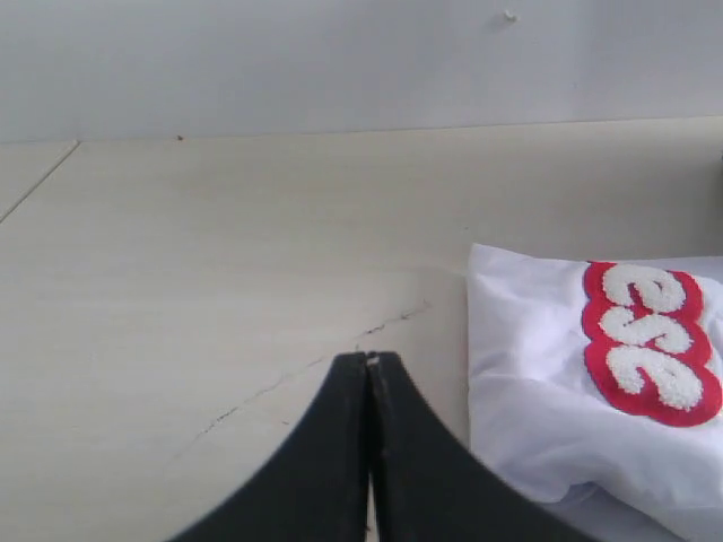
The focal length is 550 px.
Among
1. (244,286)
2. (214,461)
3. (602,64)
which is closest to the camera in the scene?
(214,461)

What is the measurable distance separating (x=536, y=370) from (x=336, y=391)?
24.1cm

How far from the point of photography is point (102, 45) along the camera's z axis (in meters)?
0.634

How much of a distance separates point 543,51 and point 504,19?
0.059 meters

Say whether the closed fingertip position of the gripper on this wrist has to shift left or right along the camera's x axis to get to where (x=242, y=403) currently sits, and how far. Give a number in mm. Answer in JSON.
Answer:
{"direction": "left", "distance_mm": 73}

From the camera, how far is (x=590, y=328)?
335 mm

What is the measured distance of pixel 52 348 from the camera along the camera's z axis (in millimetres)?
391

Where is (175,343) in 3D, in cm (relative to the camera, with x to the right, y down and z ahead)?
(-12.7, 6.8, 38.7)

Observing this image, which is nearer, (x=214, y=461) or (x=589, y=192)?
(x=214, y=461)

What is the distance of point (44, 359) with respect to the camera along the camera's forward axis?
383 mm

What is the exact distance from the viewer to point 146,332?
399mm

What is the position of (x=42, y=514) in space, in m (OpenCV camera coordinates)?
(-0.163, 0.138, 0.288)

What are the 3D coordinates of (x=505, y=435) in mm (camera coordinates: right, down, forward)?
(75, 97, 287)

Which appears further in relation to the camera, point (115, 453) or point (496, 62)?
point (496, 62)

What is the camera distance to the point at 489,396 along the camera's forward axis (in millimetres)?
308

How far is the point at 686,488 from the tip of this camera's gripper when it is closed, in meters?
0.201

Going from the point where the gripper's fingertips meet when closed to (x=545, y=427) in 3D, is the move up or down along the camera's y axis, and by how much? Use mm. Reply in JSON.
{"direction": "down", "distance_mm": 58}

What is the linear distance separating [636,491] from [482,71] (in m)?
0.494

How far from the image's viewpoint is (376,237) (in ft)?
1.598

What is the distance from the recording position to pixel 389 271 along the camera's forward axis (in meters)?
0.444

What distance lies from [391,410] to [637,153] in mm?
593

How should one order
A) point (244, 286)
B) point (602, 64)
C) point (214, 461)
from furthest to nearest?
1. point (602, 64)
2. point (244, 286)
3. point (214, 461)

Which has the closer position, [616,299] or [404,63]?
[616,299]

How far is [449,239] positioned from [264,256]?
0.519 feet

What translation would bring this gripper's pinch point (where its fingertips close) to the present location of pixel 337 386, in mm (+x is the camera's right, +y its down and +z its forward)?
(-6, -7, -21)

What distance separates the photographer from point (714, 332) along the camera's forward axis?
0.325m

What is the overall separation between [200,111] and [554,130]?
0.422 metres
